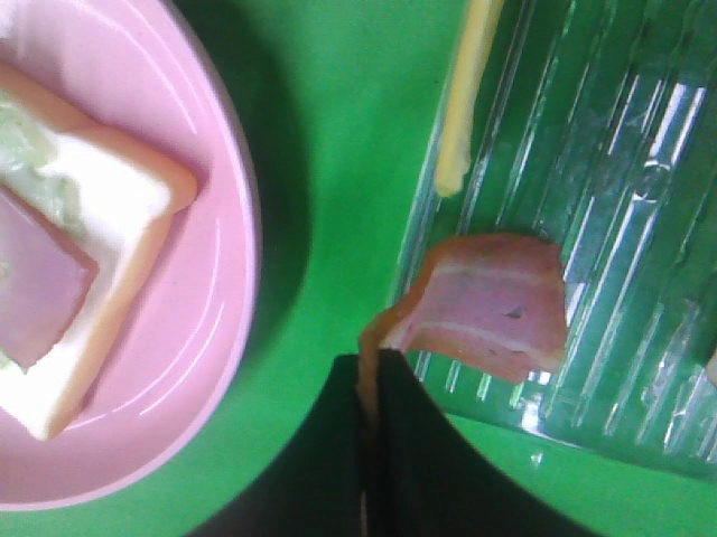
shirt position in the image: Shirt not found
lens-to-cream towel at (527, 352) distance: Can't see any cream towel
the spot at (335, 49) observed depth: 172 mm
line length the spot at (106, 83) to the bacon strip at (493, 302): 141 mm
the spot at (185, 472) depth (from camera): 226 mm
